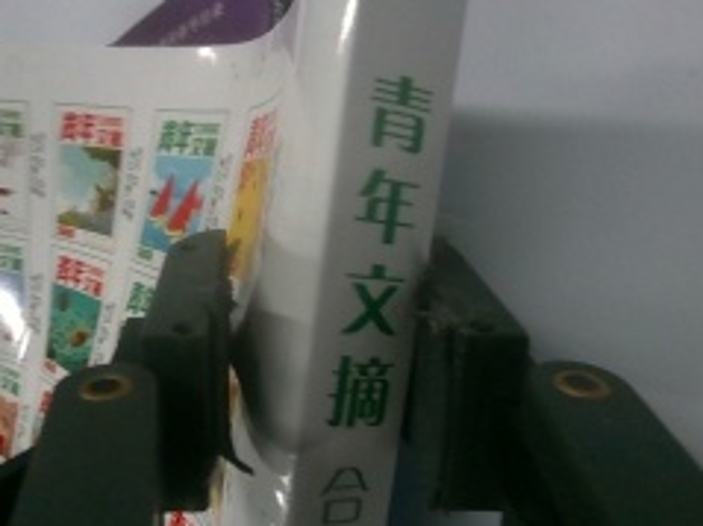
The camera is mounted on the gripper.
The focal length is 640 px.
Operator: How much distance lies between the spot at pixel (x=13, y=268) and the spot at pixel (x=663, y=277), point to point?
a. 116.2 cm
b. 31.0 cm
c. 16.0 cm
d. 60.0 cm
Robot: c
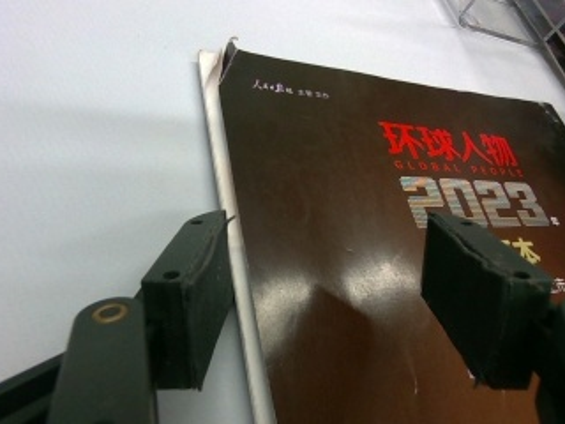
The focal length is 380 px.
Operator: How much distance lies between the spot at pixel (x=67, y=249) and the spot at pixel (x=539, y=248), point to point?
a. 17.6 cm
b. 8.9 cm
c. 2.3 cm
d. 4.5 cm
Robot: a
